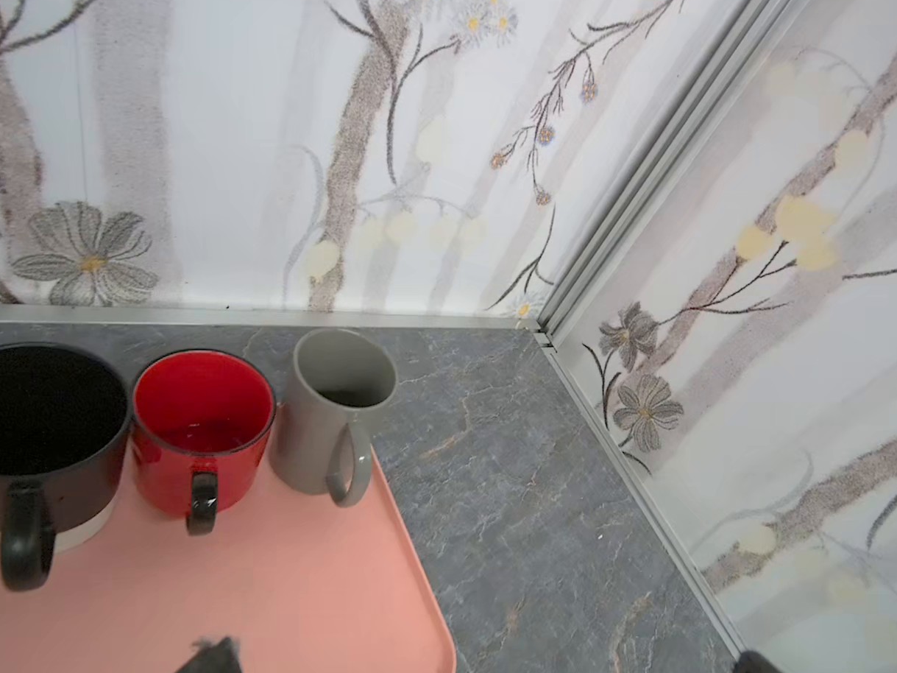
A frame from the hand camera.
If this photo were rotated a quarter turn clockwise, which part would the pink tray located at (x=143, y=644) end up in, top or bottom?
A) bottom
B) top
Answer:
B
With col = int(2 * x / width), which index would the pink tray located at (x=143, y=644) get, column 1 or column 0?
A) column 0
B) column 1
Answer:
A
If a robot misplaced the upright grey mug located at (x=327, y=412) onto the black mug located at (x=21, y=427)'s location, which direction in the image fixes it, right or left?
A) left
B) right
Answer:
B
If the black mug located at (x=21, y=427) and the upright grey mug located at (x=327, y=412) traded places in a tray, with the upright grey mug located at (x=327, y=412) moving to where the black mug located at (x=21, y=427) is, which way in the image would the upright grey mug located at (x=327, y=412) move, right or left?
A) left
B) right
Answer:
A
